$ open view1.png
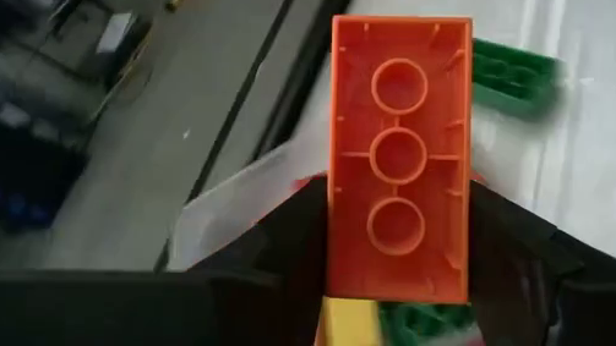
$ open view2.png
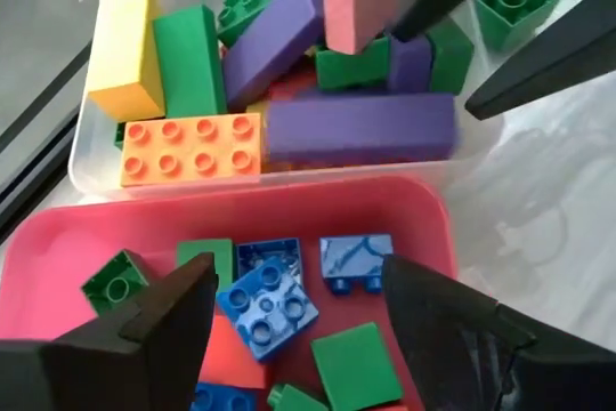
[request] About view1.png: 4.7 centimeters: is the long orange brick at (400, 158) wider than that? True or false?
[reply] false
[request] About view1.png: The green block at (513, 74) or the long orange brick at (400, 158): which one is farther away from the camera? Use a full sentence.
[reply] Out of the green block at (513, 74) and the long orange brick at (400, 158), the one further from the camera is the green block.
